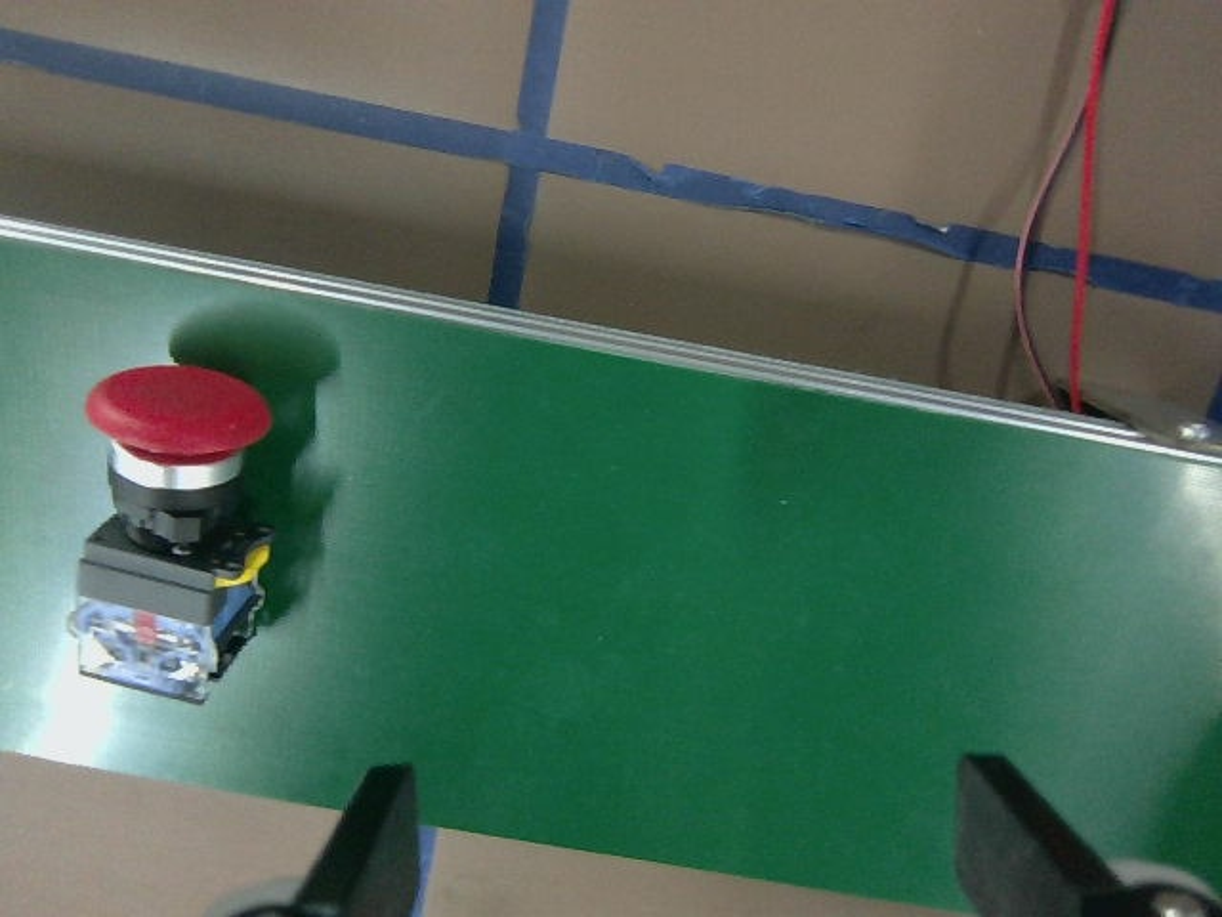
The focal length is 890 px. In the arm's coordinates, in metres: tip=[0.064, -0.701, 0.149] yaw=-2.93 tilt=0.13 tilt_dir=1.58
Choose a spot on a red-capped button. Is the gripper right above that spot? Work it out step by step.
Red-capped button: at (176, 415)
Going straight down, the gripper lands at: (667, 602)
Offset right in the image ≈ -0.112 m
Offset up in the image ≈ 0.058 m
Image right, in the arm's axes = (cos(yaw), sin(yaw)) = (cos(-2.93), sin(-2.93)) = (-0.978, -0.210)
Image up, in the arm's axes = (-sin(yaw), cos(yaw)) = (0.210, -0.978)
Move = offset right × image right + offset up × image up = -0.112 × (-0.978, -0.210) + 0.058 × (0.210, -0.978) = (0.122, -0.033) m
Goal = tip + move = (0.064, -0.701) + (0.122, -0.033) = (0.186, -0.734) m
Distance to move = √(0.122² + (-0.033)²) = 0.126 m
Lined up (within 0.02 m)? 0.126 ≥ 0.02, so no
